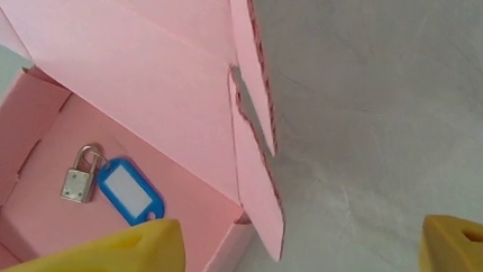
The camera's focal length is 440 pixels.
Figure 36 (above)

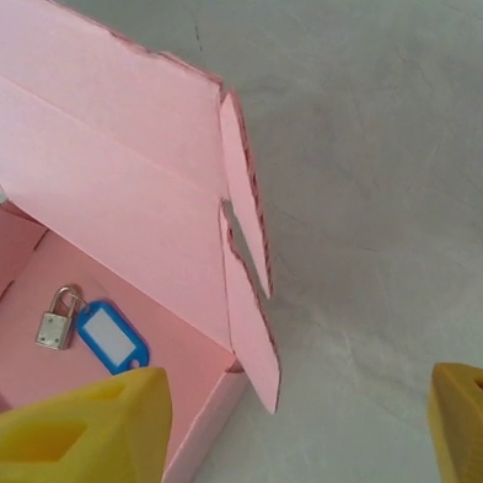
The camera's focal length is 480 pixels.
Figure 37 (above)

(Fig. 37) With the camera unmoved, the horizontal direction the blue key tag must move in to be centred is right.
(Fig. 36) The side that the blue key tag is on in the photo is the left.
